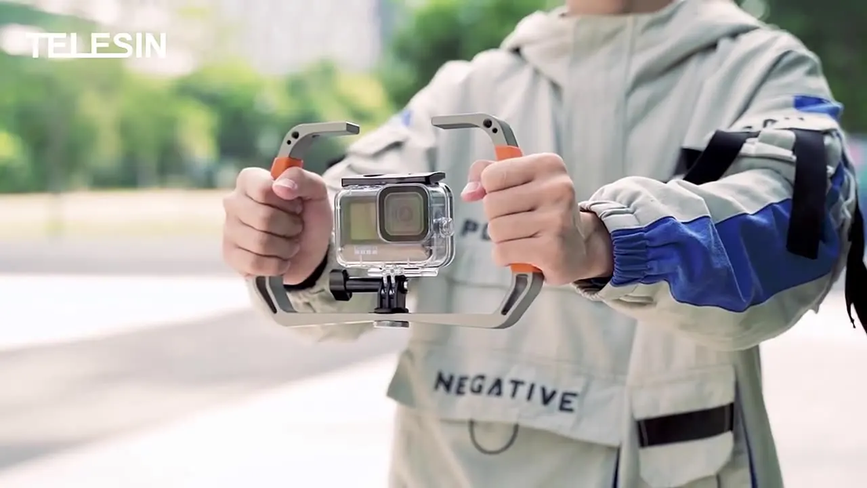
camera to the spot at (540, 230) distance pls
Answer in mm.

1104mm

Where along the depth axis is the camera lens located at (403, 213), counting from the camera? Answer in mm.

1140mm

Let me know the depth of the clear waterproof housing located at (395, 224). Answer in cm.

114.0cm

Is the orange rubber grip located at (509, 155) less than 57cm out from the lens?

no

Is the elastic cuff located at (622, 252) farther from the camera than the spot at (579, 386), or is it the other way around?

the spot at (579, 386)

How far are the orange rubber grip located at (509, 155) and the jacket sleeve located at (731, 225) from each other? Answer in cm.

19.2cm

